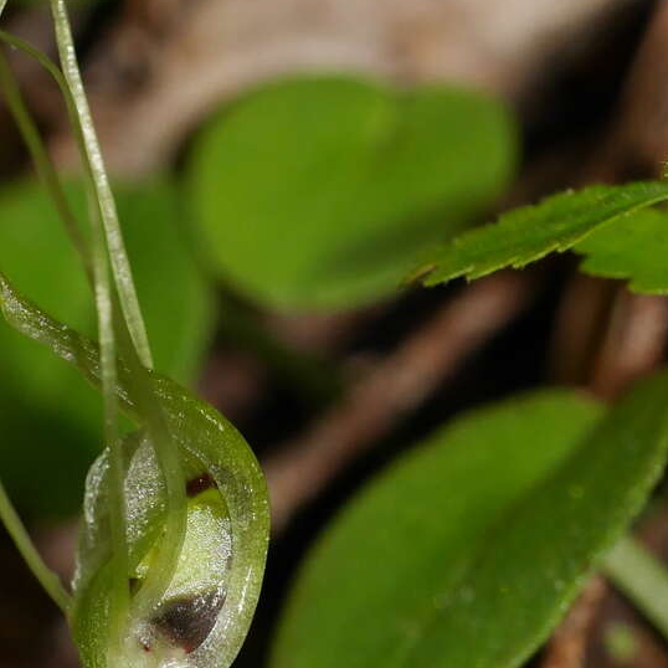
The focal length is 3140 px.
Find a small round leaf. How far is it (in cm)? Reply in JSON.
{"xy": [340, 183], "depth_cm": 15.7}
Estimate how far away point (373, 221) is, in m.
0.15
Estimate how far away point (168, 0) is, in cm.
17.6
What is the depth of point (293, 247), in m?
0.15
